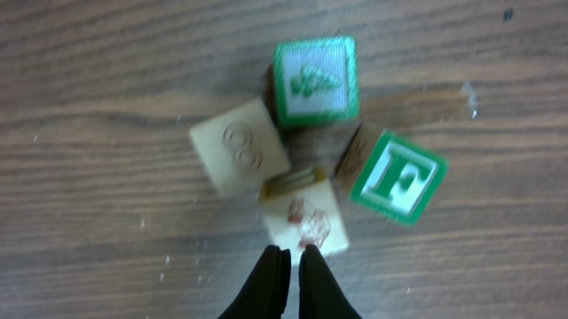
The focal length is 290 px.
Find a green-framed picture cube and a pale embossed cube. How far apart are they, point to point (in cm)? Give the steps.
Green-framed picture cube: at (316, 80), depth ≈ 10.4 cm
Pale embossed cube: at (240, 145), depth ≈ 10.8 cm
Gap in the image plane ≈ 3.6 cm
Depth gap = 10.8 - 10.4 = 0.4 cm
Distance = √(gap in the image plane² + depth gap²) = √(3.6² + 0.4²) = 3.6 cm
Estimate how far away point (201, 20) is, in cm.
12.9
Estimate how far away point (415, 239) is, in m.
0.148
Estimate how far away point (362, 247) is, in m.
0.149
